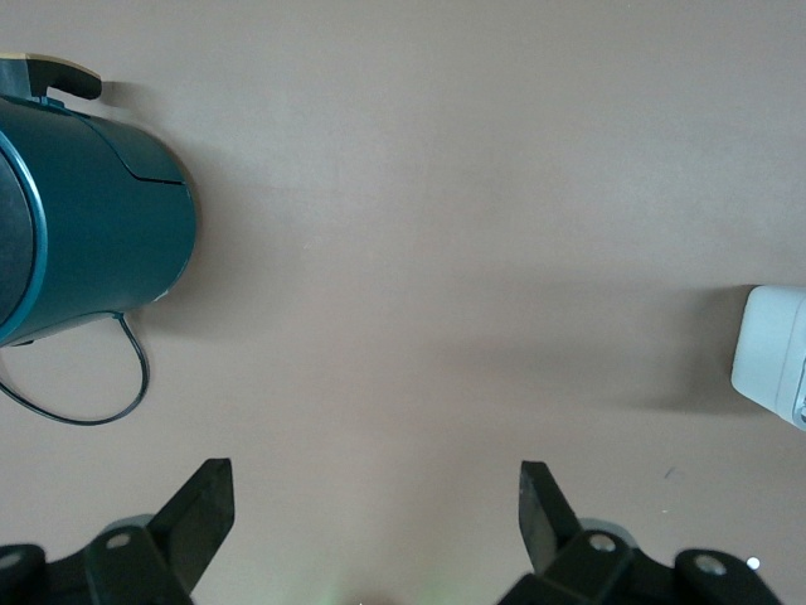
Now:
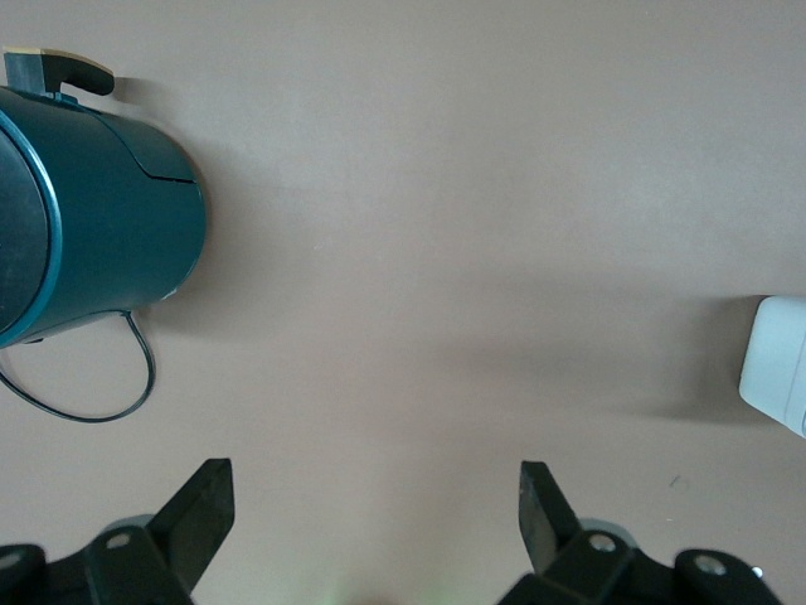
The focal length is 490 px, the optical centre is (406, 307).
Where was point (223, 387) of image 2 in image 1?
[217, 388]
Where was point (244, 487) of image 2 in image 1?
[241, 487]
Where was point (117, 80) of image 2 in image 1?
[105, 83]
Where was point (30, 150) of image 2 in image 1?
[14, 154]
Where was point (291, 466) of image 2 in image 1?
[287, 465]
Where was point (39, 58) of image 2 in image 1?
[24, 63]
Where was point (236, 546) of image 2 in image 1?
[233, 546]
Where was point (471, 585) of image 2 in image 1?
[469, 580]
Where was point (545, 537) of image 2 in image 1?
on the gripper
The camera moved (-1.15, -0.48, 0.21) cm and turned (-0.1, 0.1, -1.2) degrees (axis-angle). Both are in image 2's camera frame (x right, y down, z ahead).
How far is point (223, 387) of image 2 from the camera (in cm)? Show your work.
Same point in image 1: (217, 388)
Lens distortion: small
Without the rotation = (217, 388) rotated by (0.1, -0.1, 1.2) degrees = (214, 383)
Shift in x = 214 - 223 = -9 px, too small to triangulate
Depth ≈ 64.7 cm
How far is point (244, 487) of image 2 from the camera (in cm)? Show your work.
Same point in image 1: (241, 487)
Lens distortion: small
Without the rotation = (241, 487) rotated by (0.1, -0.1, 1.2) degrees = (236, 483)
Shift in x = 236 - 244 = -8 px, too small to triangulate
Depth ≈ 67.4 cm
